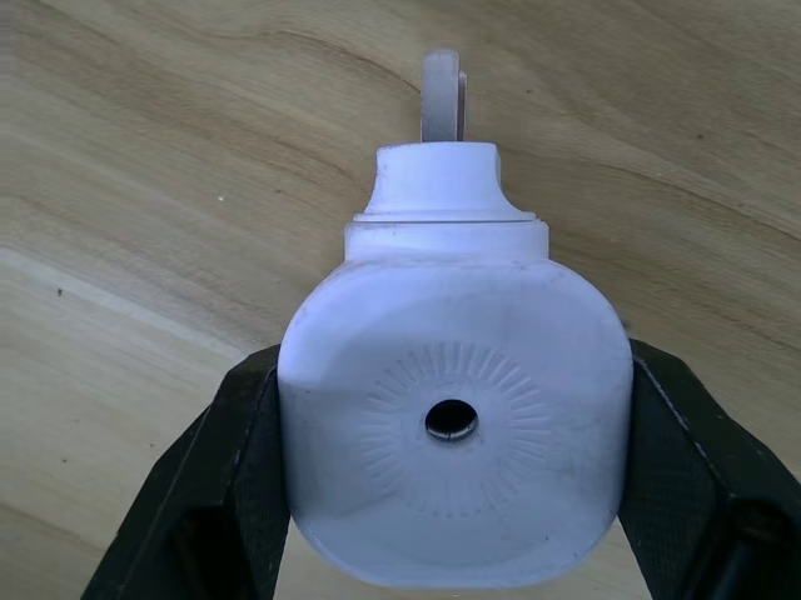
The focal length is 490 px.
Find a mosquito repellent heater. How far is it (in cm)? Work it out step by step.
Position in the image: (451, 426)
Edges: (293, 319), (618, 319)
Span in the image = 618 - 293 = 325 px
Actual span ~ 5.2 cm
Distance = focal length * actual span / span in the image = 490 * 5.2 / 325 = 7.8 cm
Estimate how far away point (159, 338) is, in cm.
12.0
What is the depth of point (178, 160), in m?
0.112
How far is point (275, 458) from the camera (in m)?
0.079
